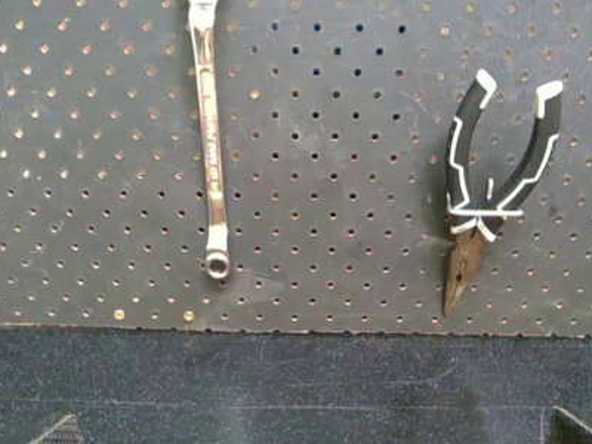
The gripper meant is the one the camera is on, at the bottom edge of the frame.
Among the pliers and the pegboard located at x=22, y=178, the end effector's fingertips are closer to the pliers.
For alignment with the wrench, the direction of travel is left.
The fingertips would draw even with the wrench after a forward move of 23.7cm.
